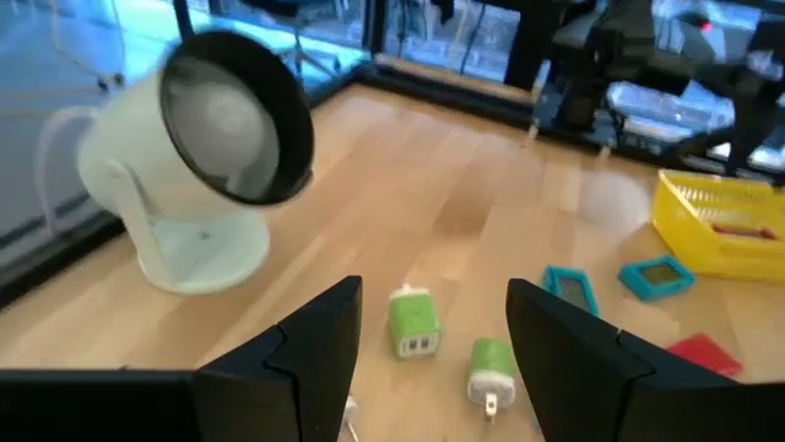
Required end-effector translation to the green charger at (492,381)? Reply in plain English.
5.0 cm to the right, 12.2 cm down and 10.5 cm forward to reach the green charger at (492,381).

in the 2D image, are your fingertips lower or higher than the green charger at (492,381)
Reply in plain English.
The fingertips are higher in the 2D image.

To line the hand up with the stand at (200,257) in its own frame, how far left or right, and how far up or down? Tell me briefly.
You'd move 17.0 cm to the left and 7.9 cm down.

